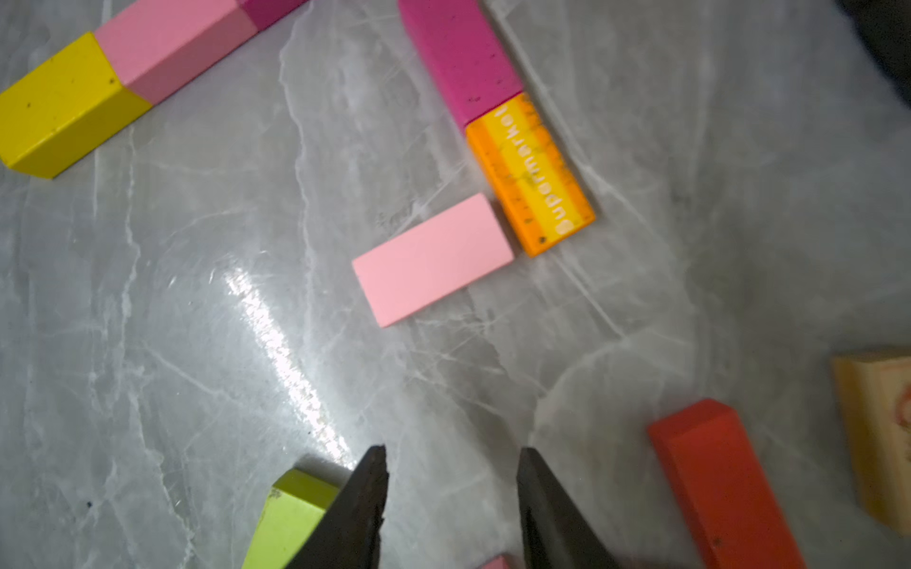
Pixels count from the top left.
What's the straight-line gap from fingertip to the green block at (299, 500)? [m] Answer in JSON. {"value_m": 0.073}
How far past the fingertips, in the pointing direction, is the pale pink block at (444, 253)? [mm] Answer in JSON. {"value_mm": 58}
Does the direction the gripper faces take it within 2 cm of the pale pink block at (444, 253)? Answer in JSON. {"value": false}
